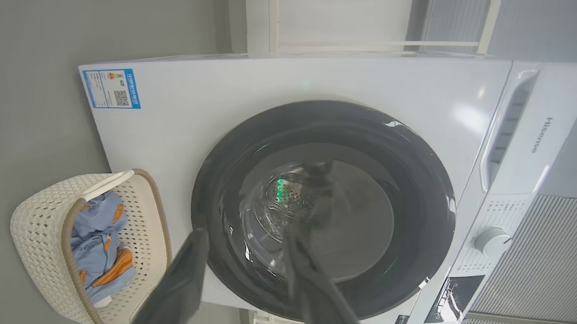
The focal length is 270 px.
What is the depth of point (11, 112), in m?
0.38
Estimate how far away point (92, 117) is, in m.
0.53
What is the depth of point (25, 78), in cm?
39.9
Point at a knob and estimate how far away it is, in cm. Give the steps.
Position in the image: (492, 241)
Edge pixels: (482, 252), (504, 231)
Size in the image = √((504 - 482)² + (252 - 231)²) = 30 px
True size ≈ 5.0 cm
Depth = focal length × true size / size in the image = 270 × 5.0 / 30 = 45.0 cm
